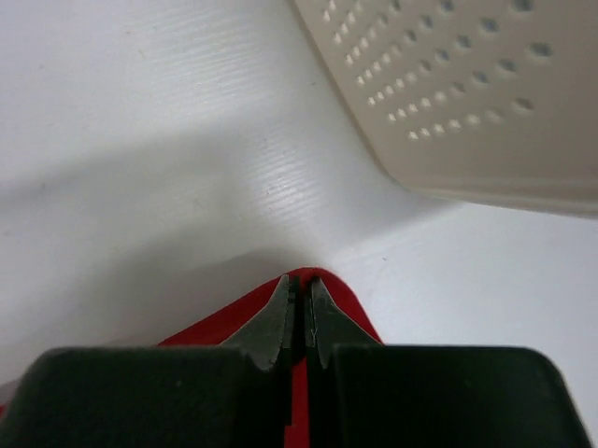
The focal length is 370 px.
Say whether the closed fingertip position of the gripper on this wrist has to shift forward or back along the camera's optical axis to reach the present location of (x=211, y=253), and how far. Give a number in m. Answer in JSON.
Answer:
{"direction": "forward", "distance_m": 0.049}

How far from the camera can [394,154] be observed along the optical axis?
179 millimetres

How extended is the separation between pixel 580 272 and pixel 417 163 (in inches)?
6.66

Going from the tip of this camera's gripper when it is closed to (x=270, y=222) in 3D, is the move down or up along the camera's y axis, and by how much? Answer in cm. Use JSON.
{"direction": "up", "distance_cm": 2.6}

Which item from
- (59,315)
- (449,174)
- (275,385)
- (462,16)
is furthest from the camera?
(59,315)

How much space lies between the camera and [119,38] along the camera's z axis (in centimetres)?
17.8

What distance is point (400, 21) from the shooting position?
0.383 feet

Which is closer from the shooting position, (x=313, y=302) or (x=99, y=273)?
(x=313, y=302)

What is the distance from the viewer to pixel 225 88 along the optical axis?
0.189 meters

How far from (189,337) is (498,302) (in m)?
0.193

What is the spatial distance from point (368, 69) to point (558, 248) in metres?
0.185

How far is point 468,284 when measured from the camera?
0.229 metres

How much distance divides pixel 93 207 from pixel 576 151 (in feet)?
0.652

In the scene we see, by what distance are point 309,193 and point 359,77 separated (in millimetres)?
67

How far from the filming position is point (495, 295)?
0.234 metres

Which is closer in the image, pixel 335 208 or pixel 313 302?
pixel 313 302

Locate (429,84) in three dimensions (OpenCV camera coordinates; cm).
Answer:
(4.3, -4.9, 12.3)

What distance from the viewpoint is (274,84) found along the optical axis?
0.193 meters

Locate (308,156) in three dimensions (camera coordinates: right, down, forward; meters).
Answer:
(0.003, -0.040, 0.201)

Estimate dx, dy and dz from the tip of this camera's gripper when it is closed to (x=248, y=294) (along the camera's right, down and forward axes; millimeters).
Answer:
(-29, 14, 54)

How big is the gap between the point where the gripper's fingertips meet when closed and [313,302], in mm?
40

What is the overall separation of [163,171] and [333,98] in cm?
9.9

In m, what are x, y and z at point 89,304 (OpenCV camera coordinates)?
(-0.112, 0.040, 0.188)

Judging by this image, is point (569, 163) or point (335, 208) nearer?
point (569, 163)

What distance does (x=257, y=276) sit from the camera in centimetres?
20.3

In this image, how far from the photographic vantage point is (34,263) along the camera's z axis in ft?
0.595

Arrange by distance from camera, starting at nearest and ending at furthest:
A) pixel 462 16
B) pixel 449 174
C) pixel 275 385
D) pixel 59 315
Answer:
1. pixel 275 385
2. pixel 462 16
3. pixel 449 174
4. pixel 59 315
